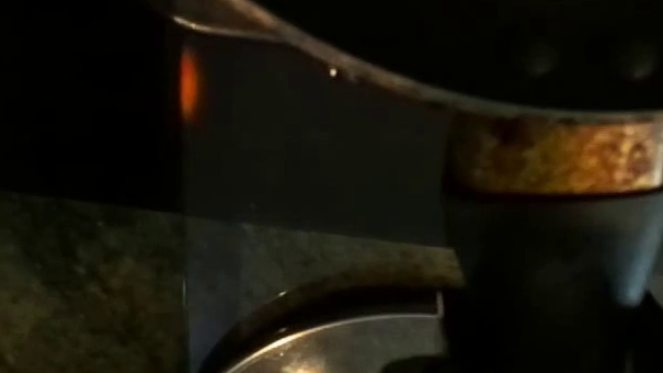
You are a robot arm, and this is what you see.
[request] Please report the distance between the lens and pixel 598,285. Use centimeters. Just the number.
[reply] 13.8
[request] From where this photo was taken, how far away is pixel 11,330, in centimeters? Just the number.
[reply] 28.9
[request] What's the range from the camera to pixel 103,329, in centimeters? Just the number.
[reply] 28.5
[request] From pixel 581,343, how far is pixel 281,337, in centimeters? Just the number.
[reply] 14.2
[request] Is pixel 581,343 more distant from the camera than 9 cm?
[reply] Yes.
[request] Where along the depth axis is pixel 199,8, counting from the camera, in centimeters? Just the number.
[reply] 19.9
